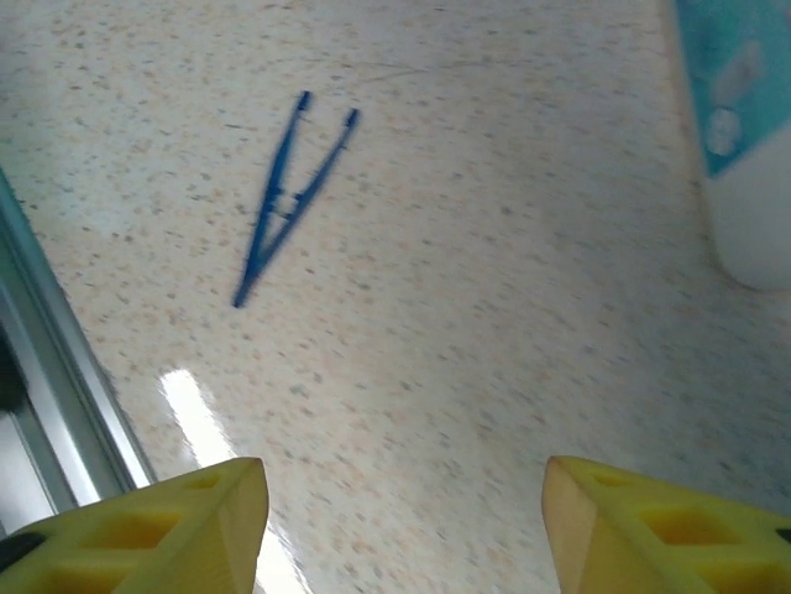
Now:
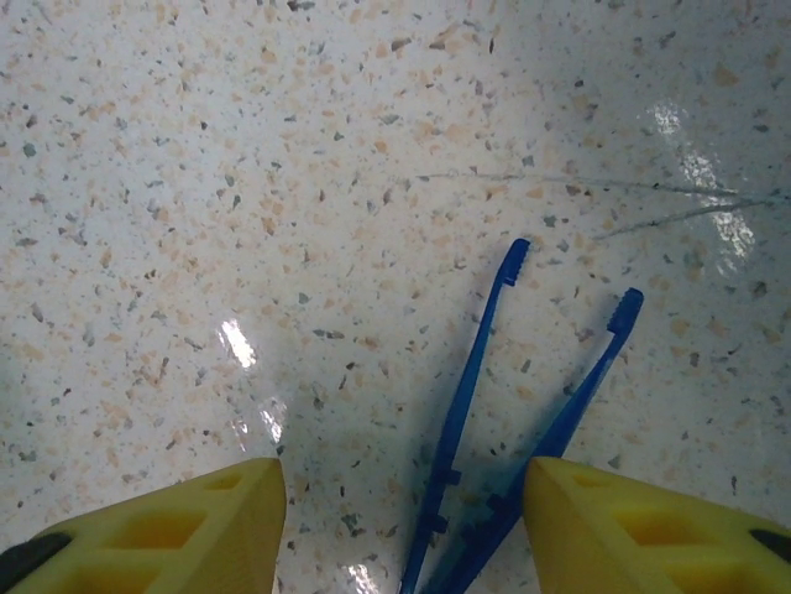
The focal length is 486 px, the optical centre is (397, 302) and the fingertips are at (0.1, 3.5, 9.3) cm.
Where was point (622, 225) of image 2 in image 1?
[365, 79]
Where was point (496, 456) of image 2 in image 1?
[297, 178]
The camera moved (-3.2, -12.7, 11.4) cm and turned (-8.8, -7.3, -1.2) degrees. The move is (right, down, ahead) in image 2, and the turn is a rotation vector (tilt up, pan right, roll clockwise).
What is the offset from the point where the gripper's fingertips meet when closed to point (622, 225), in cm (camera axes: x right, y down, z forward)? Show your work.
Match in image 1: (365, 79)
Lens distortion: small
Corrected for the turn = (365, 79) rotated by (8.8, 7.3, 1.2) degrees = (433, -19)
Parallax in y = -19 − 225 = -244 px
Pixels from centre = -19 − 302 = -321 px
Depth = (focal length × move down − pixels from centre × move ahead) ÷ parallax = (486 × (-12.7) − (-321) × 11.4) ÷ (-244) = (-6172.2 − (-3659.4)) ÷ (-244) = -2512.8 ÷ (-244) = 10.3 cm
Right of the camera = (x − centre x) × depth ÷ focal length = (622 − 397) × 10.3 ÷ 486 = 4.8 cm
Down from the camera = (y − centre y) × depth ÷ focal length = (225 − 302) × 10.3 ÷ 486 = -1.6 cm
From the fingertips = (right, down, depth) − fingertips = (4.8, -1.6, 10.3) − (0.1, 3.5, 9.3) = (4.7, -5.1, 1.0) cm
Is that point where the fingertips would close? no
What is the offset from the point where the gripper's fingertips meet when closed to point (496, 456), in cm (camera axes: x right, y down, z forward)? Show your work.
Match in image 1: (297, 178)
Lens distortion: small
Corrected for the turn = (297, 178) rotated by (8.8, 7.3, 1.2) degrees = (360, 96)
Parallax in y = 96 − 456 = -360 px
Pixels from centre = 96 − 302 = -206 px
Depth = (focal length × move down − pixels from centre × move ahead) ÷ parallax = (486 × (-12.7) − (-206) × 11.4) ÷ (-360) = (-6172.2 − (-2348.4)) ÷ (-360) = -3823.8 ÷ (-360) = 10.6 cm
Right of the camera = (x − centre x) × depth ÷ focal length = (496 − 397) × 10.6 ÷ 486 = 2.2 cm
Down from the camera = (y − centre y) × depth ÷ focal length = (456 − 302) × 10.6 ÷ 486 = 3.4 cm
From the fingertips = (right, down, depth) − fingertips = (2.2, 3.4, 10.6) − (0.1, 3.5, 9.3) = (2.1, -0.1, 1.3) cm
Is that point where the fingertips would close? maybe
